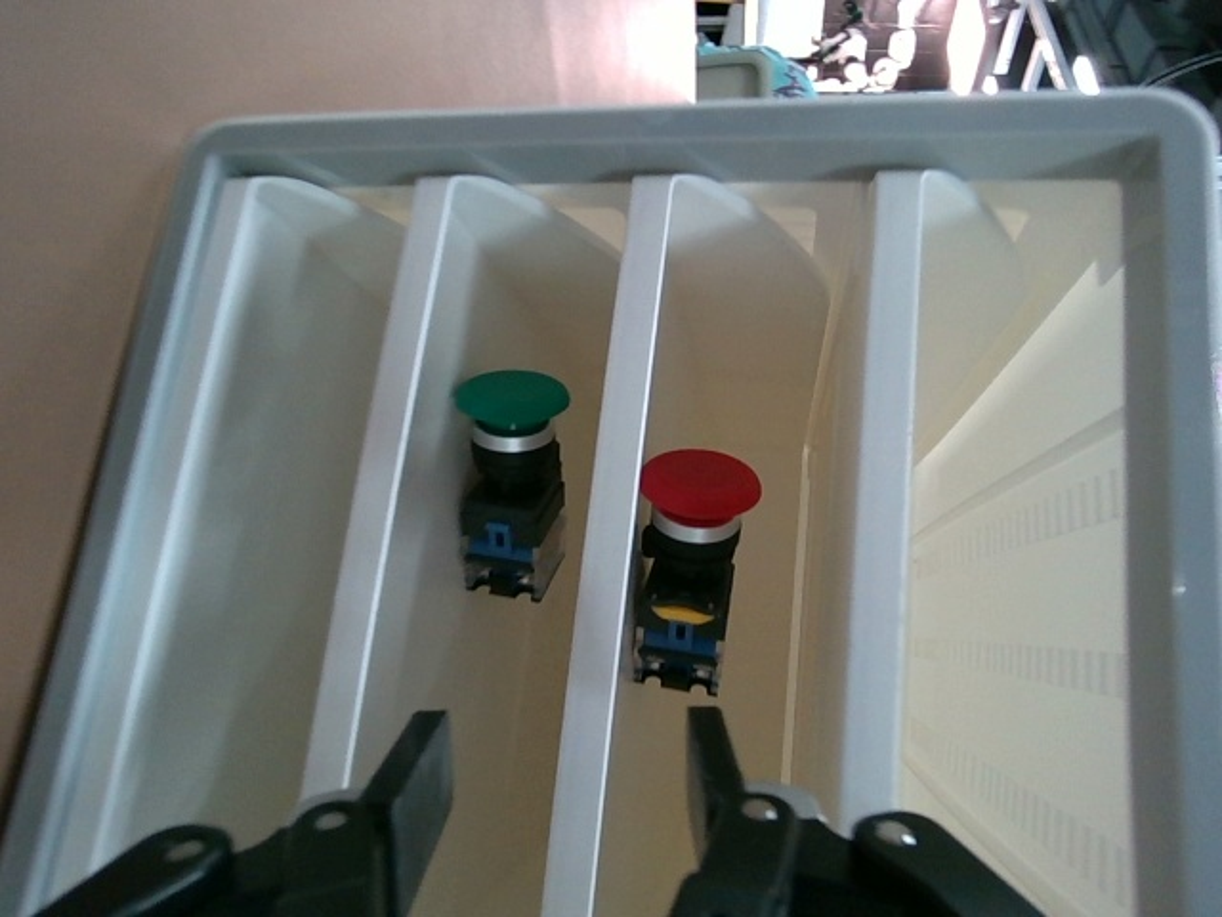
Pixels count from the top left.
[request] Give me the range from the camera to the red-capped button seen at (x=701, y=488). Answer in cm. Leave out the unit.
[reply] 22.5
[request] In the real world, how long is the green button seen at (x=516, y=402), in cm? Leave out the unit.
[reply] 3.6
